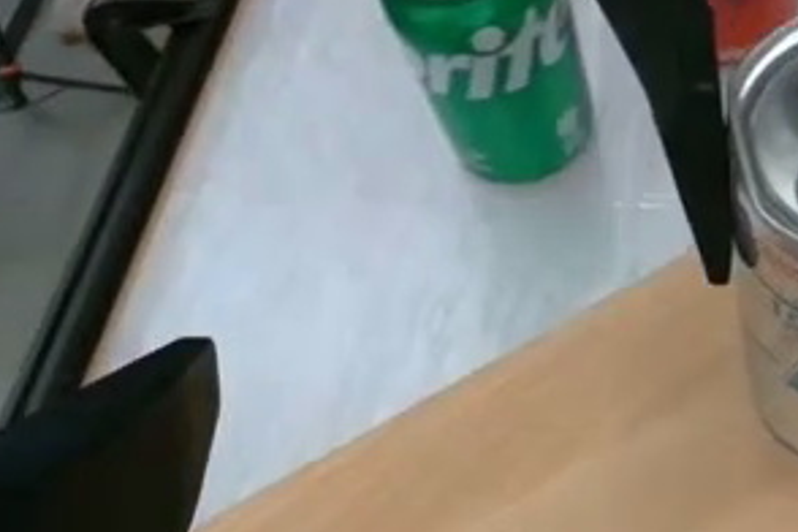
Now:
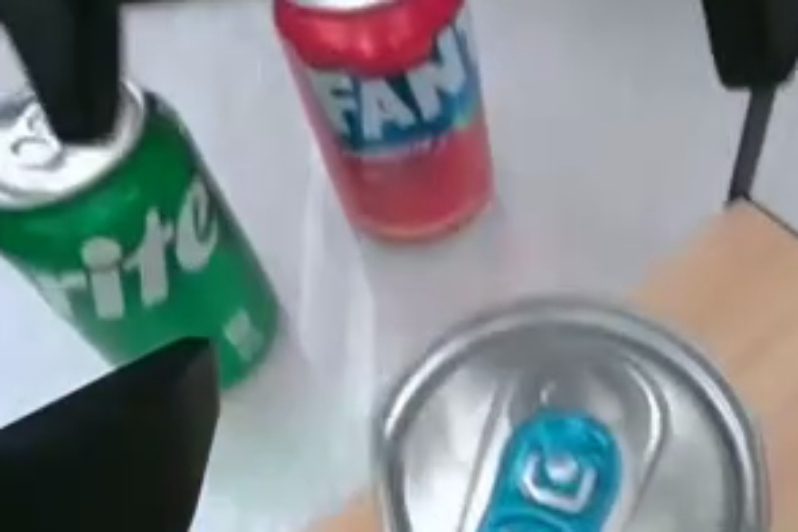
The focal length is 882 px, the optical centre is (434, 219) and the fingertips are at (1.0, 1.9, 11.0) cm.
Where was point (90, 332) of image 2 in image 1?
[445, 114]
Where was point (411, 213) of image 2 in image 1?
[725, 36]
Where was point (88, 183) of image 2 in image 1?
out of view
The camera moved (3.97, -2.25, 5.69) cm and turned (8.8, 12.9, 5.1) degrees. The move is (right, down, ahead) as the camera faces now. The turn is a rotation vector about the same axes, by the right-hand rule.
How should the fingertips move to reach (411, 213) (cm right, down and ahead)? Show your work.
In image 1: (725, 36)
Lens distortion: small
Corrected for the turn = (725, 36) rotated by (-8.8, -12.9, -5.1) degrees = (503, 164)
Shift in x = 503 − 411 = 92 px
Pixels from centre = 503 − 434 = 69 px
Depth = (focal length × move right − pixels from centre × move ahead) / shift = (882 × 3.97 − 69 × 5.69) / 92 = (3501.54 − 392.61) / 92 = 3108.93 / 92 = 33.8 cm
Right of the camera = (x − centre x) × depth / focal length = (411 − 434) × 33.8 / 882 = -0.9 cm
Down from the camera = (y − centre y) × depth / focal length = (213 − 219) × 33.8 / 882 = -0.2 cm
Offset = (right, down, depth) − fingertips = (-0.9, -0.2, 33.8) − (1.0, 1.9, 11.0) = (-1.9, -2.1, 22.8) cm
Would closing now pinch that exact spot? no
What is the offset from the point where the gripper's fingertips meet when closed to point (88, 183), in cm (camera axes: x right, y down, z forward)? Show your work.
In image 1: out of view, so can't triangulate
Depth ≈ 24.0 cm
Right of the camera = (x − centre x) × depth / focal length = (88 − 434) × 24.0 / 882 = -9.4 cm
Down from the camera = (y − centre y) × depth / focal length = (183 − 219) × 24.0 / 882 = -1.0 cm
Offset = (right, down, depth) − fingertips = (-9.4, -1.0, 24.0) − (1.0, 1.9, 11.0) = (-10.4, -2.9, 13.0) cm
Would closing now pinch that exact spot? no
